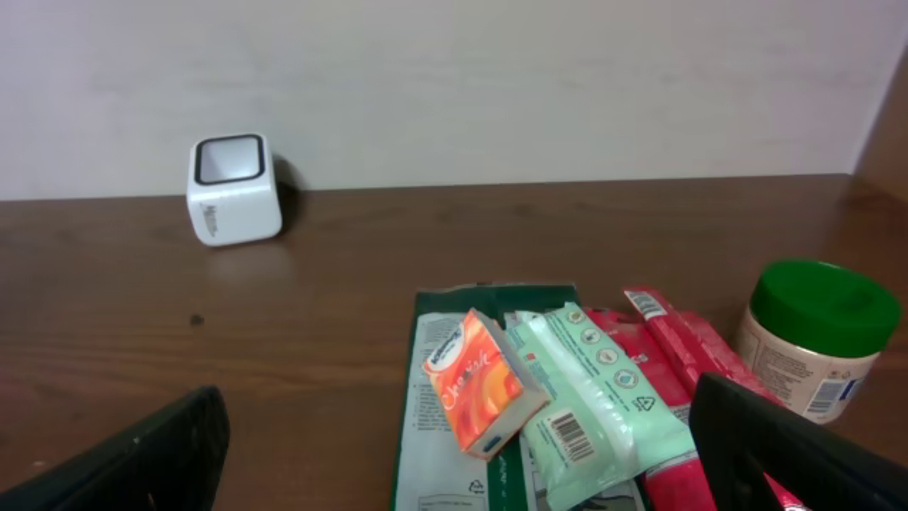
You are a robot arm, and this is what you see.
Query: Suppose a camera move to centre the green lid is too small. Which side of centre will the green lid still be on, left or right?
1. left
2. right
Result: 2.
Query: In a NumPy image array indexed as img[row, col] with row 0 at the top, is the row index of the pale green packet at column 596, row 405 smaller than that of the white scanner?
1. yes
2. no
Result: 2.
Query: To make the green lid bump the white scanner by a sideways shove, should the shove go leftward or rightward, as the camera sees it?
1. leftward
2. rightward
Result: 1.
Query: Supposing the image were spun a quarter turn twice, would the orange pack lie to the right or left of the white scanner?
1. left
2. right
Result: 1.
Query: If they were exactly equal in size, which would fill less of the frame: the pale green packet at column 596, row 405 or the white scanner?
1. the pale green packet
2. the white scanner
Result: 2.
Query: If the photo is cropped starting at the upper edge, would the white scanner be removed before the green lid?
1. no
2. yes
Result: 2.
